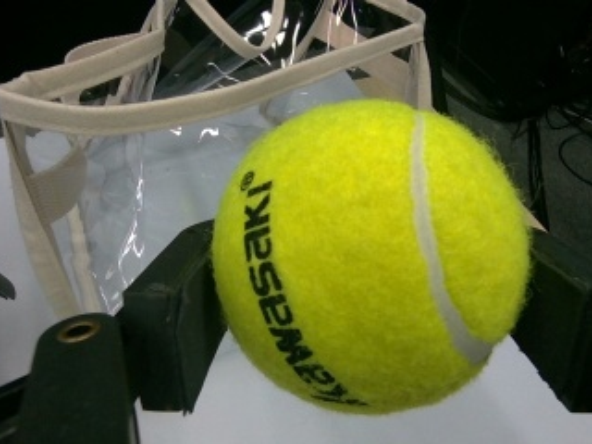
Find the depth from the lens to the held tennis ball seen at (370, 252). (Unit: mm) 56 mm
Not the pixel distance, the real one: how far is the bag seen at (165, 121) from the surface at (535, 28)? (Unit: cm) 155.5 cm
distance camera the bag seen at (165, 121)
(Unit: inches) 5.6 in
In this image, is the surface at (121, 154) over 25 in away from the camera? no
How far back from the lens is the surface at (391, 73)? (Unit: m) 0.339 m
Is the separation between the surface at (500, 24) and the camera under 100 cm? no
